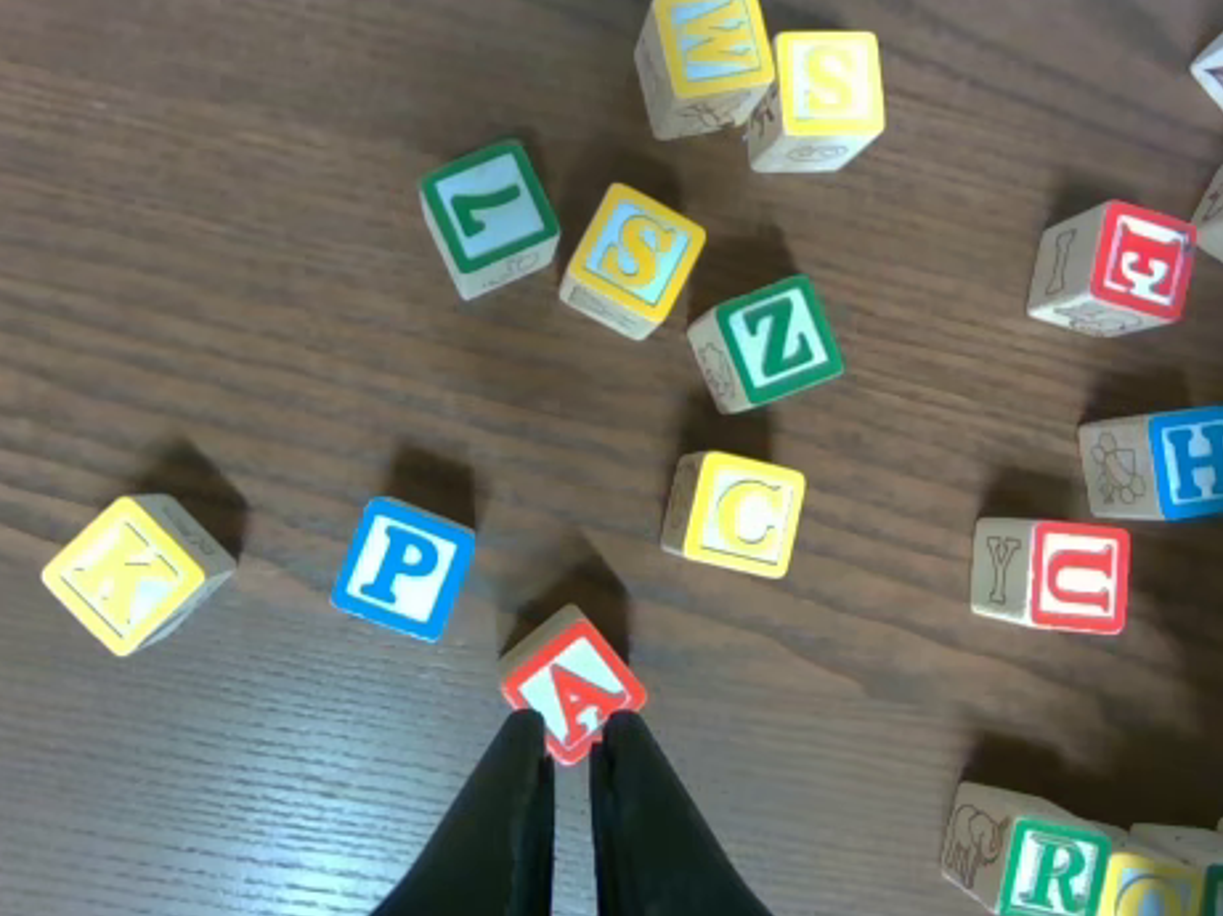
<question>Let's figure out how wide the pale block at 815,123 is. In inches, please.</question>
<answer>1.3 in</answer>
